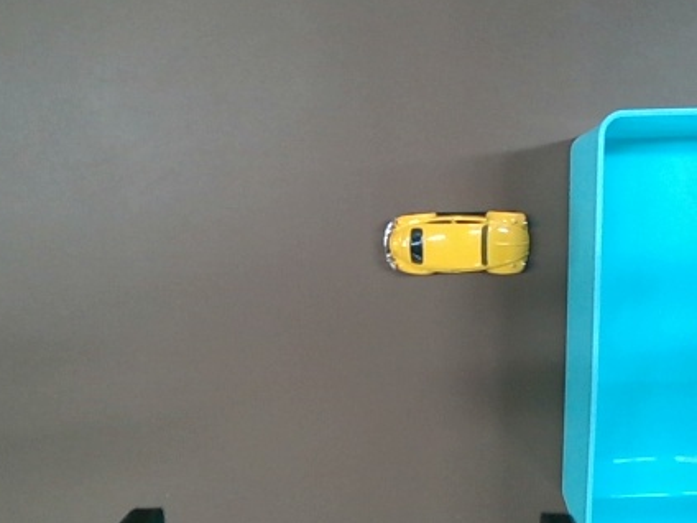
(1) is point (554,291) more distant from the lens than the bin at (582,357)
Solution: yes
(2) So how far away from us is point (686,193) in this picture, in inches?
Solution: approx. 18.6 in
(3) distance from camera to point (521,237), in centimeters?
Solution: approx. 46.4 cm
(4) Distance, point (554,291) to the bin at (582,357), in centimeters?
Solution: approx. 9.6 cm
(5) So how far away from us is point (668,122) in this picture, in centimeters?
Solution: approx. 39.5 cm
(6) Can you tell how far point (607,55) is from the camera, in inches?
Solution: approx. 18.4 in
